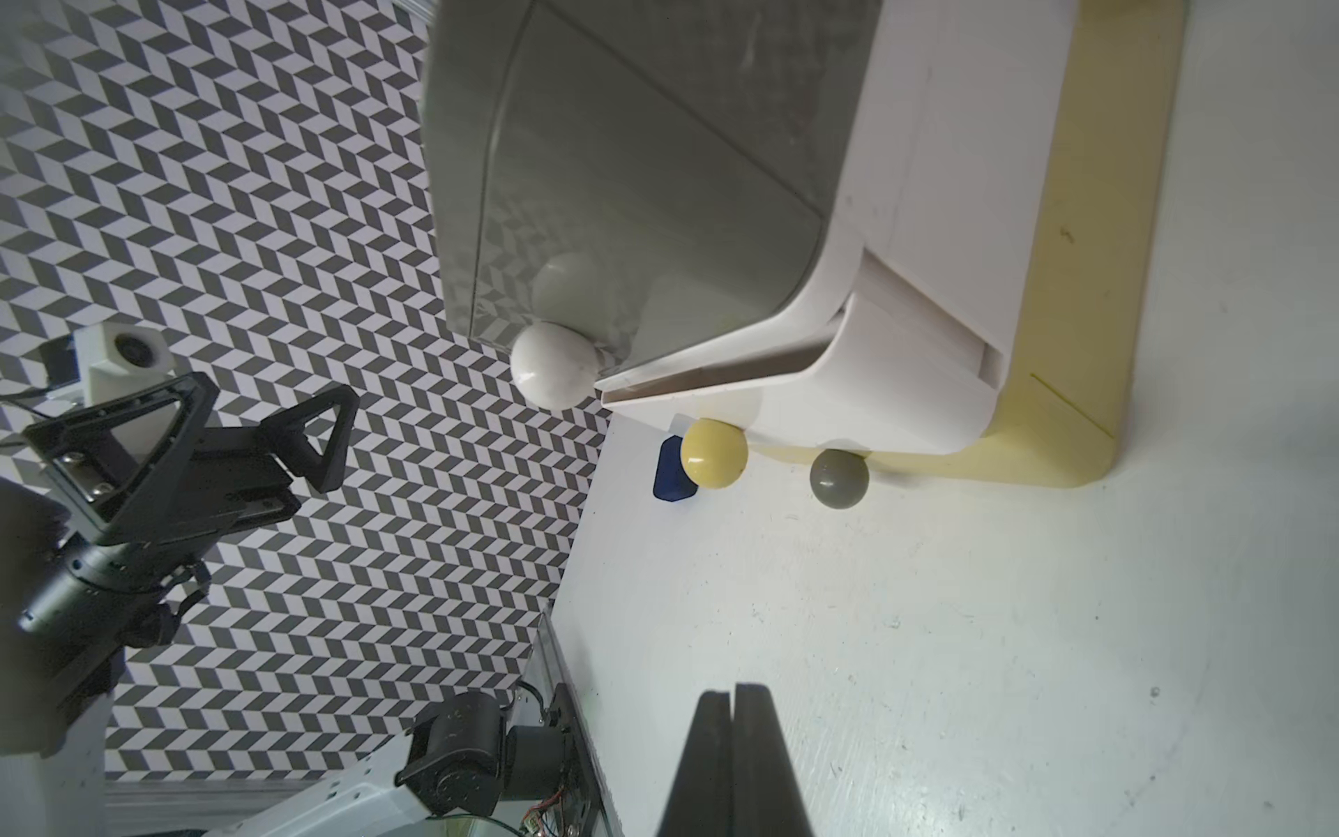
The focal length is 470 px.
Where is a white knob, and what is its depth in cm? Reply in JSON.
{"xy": [556, 366], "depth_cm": 14.5}
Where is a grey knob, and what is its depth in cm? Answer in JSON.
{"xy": [838, 478], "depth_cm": 19.6}
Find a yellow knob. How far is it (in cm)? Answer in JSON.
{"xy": [712, 452], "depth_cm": 18.3}
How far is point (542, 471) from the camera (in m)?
0.732
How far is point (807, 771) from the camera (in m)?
0.231
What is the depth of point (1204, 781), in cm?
12.5
